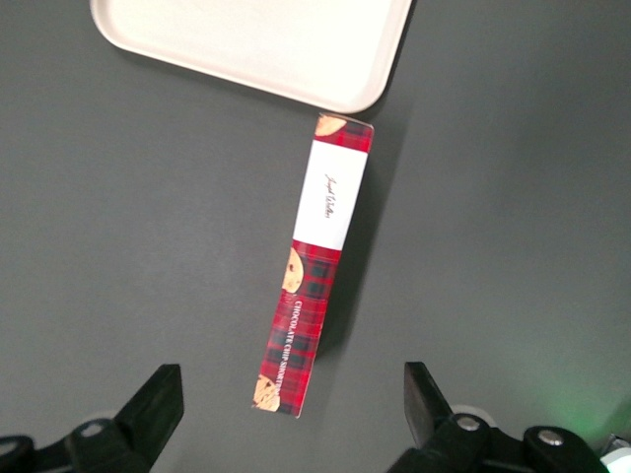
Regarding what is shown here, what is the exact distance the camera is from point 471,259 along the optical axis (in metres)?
0.363

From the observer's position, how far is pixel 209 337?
0.396m

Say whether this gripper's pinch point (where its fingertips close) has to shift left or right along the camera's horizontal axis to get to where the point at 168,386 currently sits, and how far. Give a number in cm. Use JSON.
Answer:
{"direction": "left", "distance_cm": 4.1}

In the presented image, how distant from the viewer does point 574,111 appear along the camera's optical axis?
33.4 centimetres

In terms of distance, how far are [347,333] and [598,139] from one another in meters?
0.290

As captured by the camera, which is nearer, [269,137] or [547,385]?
[269,137]

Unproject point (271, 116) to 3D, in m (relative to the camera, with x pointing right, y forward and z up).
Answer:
(-0.043, 0.353, 0.116)

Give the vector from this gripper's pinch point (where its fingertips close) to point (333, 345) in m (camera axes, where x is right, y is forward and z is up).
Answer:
(0.028, 0.225, -0.053)

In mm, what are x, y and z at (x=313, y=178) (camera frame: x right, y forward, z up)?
(-4, 277, 46)

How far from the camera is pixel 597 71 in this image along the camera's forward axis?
32.7cm

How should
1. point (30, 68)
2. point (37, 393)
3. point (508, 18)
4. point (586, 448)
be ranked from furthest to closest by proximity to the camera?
1. point (37, 393)
2. point (30, 68)
3. point (508, 18)
4. point (586, 448)

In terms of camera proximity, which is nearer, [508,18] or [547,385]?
[508,18]

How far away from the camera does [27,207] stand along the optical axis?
38.5 centimetres

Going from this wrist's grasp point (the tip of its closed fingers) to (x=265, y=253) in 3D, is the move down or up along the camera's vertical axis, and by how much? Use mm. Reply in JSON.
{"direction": "up", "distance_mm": 41}

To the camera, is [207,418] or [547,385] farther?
[207,418]

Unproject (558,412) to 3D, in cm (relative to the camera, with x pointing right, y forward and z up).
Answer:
(24.3, 38.4, -17.3)

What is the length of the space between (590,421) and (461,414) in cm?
38.5

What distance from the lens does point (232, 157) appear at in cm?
36.2

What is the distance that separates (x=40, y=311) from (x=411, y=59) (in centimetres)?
45.1

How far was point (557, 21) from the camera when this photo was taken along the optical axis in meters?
0.322

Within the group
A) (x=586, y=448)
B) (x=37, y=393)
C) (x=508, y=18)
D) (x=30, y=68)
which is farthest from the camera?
(x=37, y=393)

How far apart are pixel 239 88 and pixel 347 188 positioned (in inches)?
6.19

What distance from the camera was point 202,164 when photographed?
36.5cm

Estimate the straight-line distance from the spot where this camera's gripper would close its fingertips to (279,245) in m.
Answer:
0.218

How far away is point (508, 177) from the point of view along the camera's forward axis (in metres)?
0.348

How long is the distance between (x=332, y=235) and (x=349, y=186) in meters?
0.037

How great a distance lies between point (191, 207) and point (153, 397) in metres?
0.273
